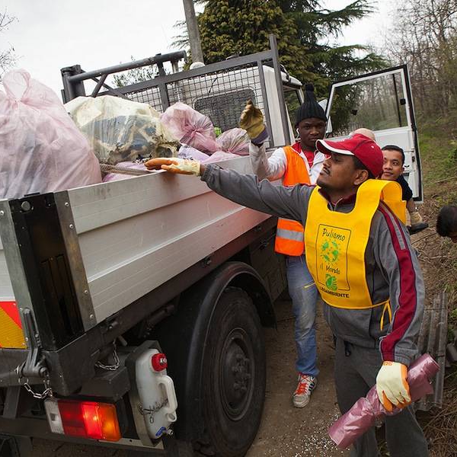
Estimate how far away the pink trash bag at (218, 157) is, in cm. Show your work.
Edges: (201, 162), (240, 156)
Real size ≈ 25.6 cm
Size in pixels = √((240 − 201)² + (162 − 156)²) = 39 px
Focal length ≈ 430 px
Depth = focal length × real size / size in pixels = 430 × 25.6 / 39 = 282.3 cm
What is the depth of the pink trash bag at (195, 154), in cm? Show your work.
Edges: (178, 150), (209, 157)
Real size ≈ 19.5 cm
Size in pixels = √((209 − 178)² + (157 − 150)²) = 32 px
Depth = focal length × real size / size in pixels = 430 × 19.5 / 32 = 262.0 cm
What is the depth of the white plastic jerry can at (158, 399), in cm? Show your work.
Edges: (147, 349), (163, 434)
Real size ≈ 34.5 cm
Size in pixels = √((163 − 147)² + (434 − 349)²) = 86 px
Depth = focal length × real size / size in pixels = 430 × 34.5 / 86 = 172.5 cm
